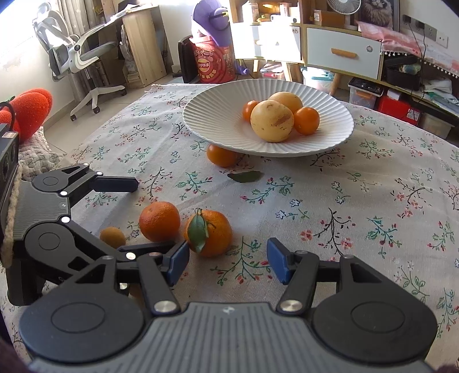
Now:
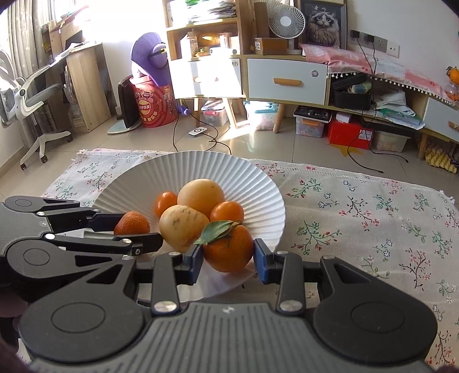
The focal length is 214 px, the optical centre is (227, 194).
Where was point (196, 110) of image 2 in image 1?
[255, 71]
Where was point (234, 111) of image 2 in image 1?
[292, 76]
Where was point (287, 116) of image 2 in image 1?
[341, 88]
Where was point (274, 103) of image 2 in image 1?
[330, 72]
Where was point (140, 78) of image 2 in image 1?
[201, 38]
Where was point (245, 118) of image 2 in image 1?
[302, 84]
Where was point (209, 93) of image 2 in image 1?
[268, 56]
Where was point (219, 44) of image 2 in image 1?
[279, 13]
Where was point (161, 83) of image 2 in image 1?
[221, 43]
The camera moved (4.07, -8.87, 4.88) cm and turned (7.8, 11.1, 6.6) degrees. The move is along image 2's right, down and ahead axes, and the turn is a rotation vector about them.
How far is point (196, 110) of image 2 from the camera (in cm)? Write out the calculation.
Match in image 1: (255, 71)
Lens distortion: too large to triangulate
Estimated depth ≈ 111.6 cm
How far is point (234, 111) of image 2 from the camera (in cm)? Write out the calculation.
Match in image 1: (292, 76)
Lens distortion: too large to triangulate
Estimated depth ≈ 110.6 cm
